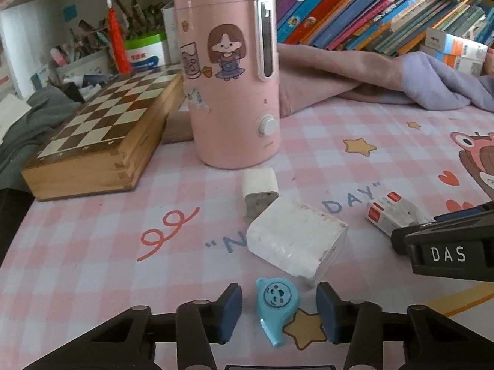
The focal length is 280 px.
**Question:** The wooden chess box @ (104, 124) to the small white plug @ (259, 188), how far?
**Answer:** approximately 0.195 meters

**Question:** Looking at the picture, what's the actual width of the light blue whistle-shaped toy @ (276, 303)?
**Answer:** approximately 0.022 meters

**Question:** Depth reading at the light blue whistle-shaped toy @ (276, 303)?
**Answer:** approximately 0.154 meters

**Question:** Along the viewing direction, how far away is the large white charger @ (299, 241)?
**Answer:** approximately 0.169 meters

